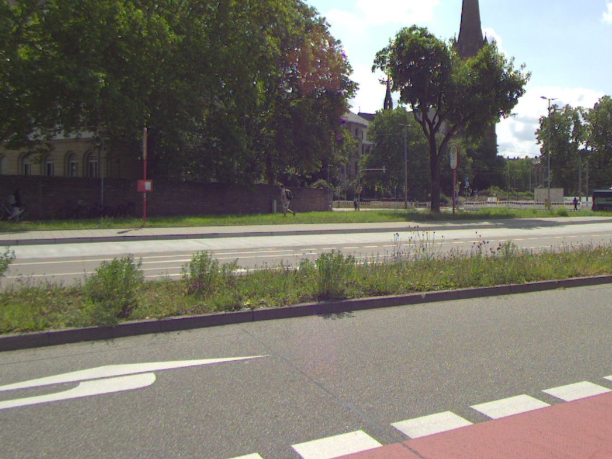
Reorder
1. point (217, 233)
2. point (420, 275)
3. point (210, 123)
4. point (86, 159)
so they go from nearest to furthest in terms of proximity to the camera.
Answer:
point (420, 275)
point (217, 233)
point (210, 123)
point (86, 159)

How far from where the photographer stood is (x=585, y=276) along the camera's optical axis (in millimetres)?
9104

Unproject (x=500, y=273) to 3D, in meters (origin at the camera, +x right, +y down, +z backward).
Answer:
(2.90, 0.63, -8.51)

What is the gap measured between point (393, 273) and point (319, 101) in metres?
39.6

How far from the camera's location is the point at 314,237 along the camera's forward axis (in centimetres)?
1911

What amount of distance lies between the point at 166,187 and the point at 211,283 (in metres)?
32.0

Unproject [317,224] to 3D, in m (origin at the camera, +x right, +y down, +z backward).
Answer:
(0.46, -0.21, -22.26)

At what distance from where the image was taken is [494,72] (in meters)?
32.1

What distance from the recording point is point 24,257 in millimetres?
13748

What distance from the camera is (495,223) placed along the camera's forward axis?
2585 centimetres

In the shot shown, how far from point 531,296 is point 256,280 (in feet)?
12.3

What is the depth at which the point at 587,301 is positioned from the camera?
7.46m

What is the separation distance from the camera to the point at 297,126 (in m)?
42.4

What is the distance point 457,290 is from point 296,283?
7.28 ft

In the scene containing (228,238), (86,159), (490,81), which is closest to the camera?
(228,238)

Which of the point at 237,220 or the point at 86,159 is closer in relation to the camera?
the point at 237,220

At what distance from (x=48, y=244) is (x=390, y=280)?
489 inches

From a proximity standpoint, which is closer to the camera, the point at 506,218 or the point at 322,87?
the point at 506,218

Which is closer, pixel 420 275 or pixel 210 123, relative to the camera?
pixel 420 275

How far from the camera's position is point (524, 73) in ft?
105

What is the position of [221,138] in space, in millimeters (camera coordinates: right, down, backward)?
(-5562, -5822, -38271)

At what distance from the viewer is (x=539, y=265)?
905 cm

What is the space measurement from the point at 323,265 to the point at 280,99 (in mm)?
37762
